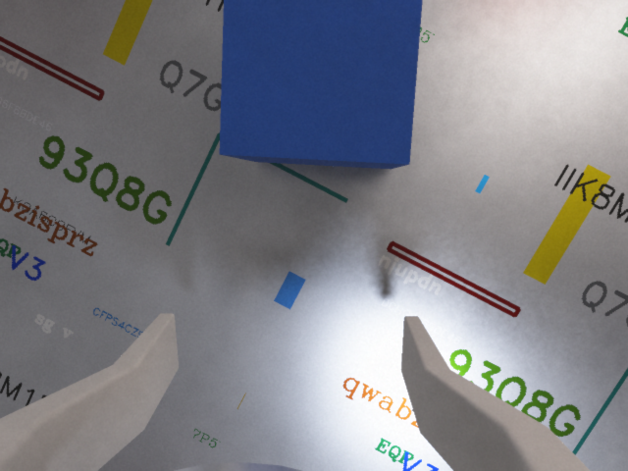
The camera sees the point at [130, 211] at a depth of 7 inches.
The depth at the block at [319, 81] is 5 inches.
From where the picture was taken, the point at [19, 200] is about 7 inches away.
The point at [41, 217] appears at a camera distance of 7 inches.
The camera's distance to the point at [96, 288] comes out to 7 inches.
